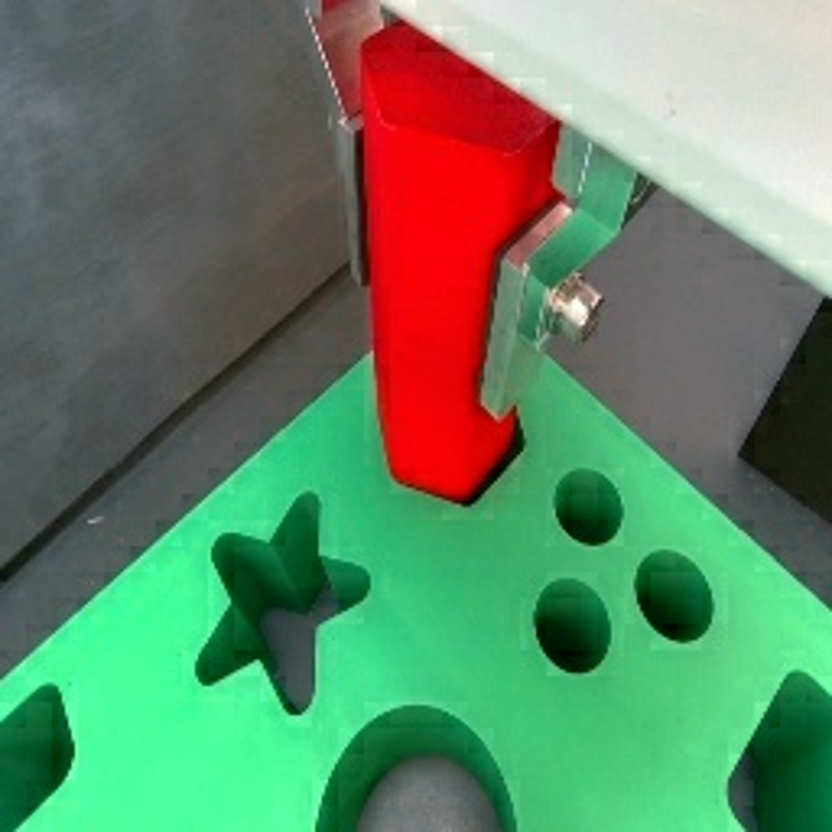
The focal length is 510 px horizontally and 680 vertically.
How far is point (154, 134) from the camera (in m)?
0.258
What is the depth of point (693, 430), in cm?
23.5
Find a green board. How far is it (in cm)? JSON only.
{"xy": [589, 638], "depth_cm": 16.4}
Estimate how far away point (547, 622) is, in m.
0.171
